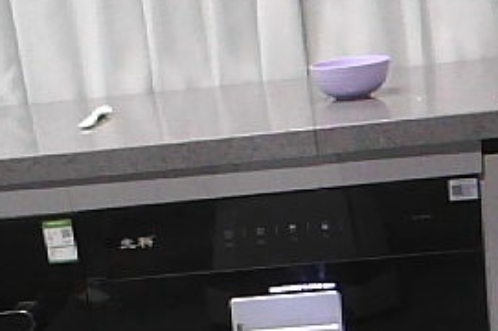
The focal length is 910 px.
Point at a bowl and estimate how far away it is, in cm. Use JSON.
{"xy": [346, 78], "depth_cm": 142.7}
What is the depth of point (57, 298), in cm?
136.0
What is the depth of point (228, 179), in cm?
128.8
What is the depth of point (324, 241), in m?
1.306
